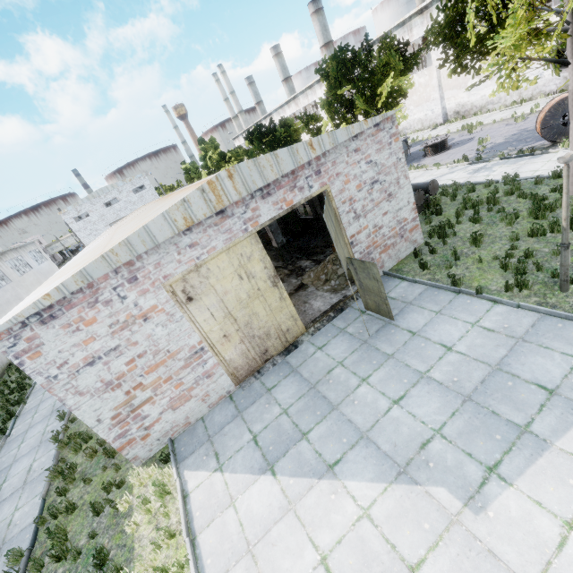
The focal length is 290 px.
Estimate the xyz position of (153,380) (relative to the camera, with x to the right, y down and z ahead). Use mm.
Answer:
(-3602, 2559, 7762)

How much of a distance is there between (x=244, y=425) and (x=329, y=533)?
11.0ft

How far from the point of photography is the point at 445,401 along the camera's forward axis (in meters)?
6.03

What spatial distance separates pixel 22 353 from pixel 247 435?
546cm

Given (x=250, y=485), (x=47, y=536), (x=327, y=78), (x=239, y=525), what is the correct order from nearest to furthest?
1. (x=239, y=525)
2. (x=250, y=485)
3. (x=47, y=536)
4. (x=327, y=78)

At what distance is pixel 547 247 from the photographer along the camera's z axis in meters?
8.55

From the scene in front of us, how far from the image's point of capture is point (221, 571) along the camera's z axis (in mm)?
5176

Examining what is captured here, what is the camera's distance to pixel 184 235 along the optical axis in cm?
732

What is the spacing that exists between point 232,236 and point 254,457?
5.60 meters

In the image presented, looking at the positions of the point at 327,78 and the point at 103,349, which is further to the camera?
the point at 327,78

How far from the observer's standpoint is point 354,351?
8297 millimetres

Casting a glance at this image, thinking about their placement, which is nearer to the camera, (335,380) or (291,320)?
(335,380)

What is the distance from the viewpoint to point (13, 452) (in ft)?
37.6

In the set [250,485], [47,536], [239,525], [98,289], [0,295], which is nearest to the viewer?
[239,525]

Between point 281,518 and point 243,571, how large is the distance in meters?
0.97

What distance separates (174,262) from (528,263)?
992cm

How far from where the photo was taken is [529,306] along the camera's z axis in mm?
6949

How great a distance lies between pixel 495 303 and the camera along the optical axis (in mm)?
7633

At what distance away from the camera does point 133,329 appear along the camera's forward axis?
7.24 metres

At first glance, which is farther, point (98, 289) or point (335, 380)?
point (335, 380)

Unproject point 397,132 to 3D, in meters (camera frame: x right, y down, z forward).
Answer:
(3.84, -5.31, 9.86)

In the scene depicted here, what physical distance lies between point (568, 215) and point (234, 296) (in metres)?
8.07

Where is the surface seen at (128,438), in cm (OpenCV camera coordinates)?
(-429, 412, 778)
